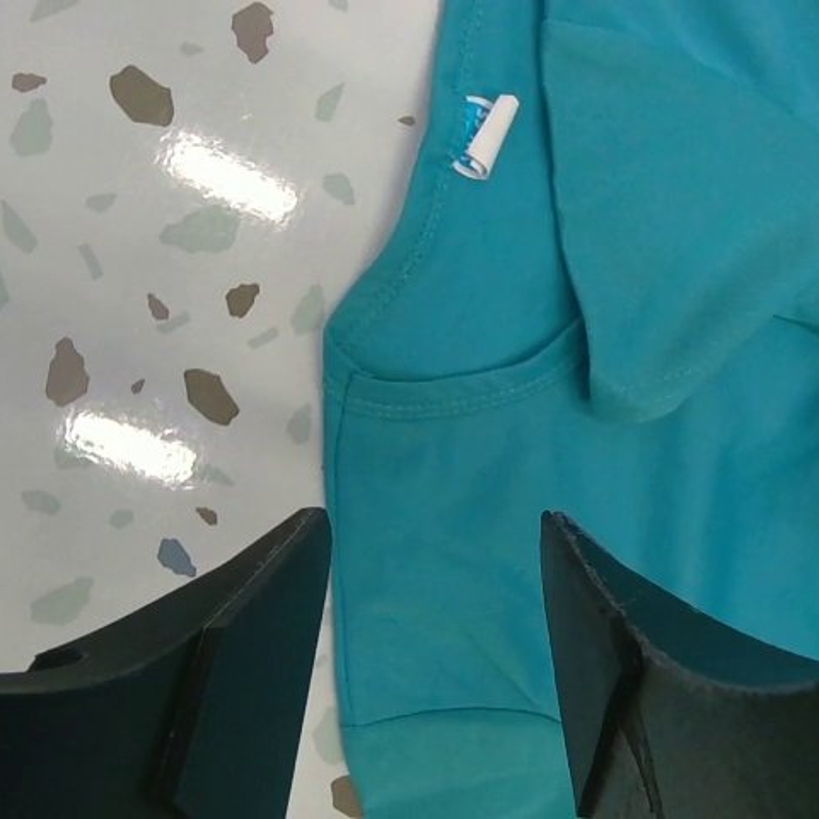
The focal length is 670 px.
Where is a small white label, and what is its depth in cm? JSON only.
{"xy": [487, 118], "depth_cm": 21.7}
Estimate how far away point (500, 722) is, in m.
0.26
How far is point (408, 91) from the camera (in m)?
0.21
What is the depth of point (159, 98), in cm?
19.7
